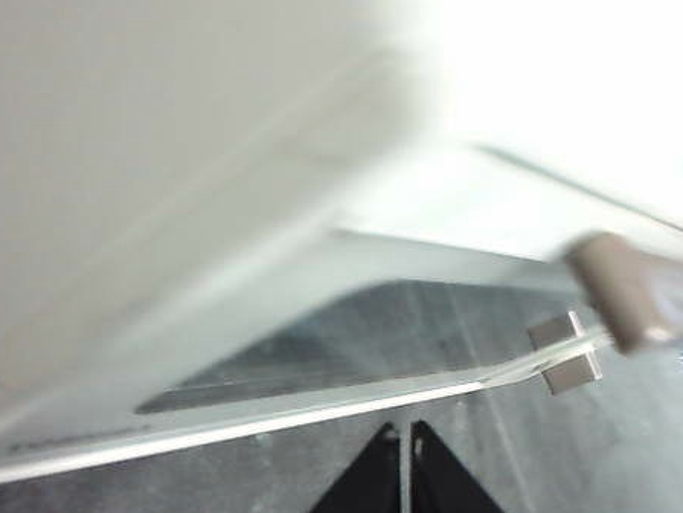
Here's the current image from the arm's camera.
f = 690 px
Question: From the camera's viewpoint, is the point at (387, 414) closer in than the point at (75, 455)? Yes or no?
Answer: no

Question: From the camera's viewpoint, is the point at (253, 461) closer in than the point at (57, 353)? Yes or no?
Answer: no

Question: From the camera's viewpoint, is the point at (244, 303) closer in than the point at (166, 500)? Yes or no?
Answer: yes

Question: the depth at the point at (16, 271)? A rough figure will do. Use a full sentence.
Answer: The distance between the camera and the point at (16, 271) comes out to 132 mm.

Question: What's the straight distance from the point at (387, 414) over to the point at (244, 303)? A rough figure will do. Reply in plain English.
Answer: Straight-line distance, the point at (387, 414) to the point at (244, 303): 279 mm.

